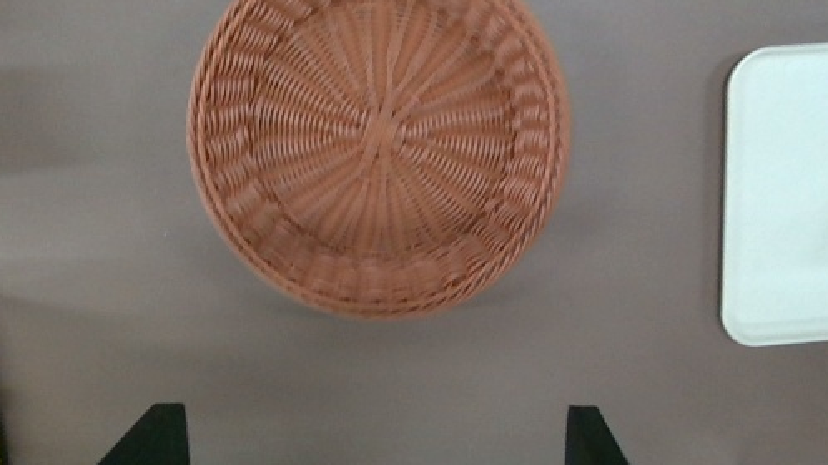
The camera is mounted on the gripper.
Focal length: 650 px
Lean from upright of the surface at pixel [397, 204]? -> about 88 degrees
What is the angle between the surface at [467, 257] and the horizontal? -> about 56 degrees
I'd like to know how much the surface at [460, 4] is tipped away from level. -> about 61 degrees
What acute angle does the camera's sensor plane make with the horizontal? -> about 13 degrees
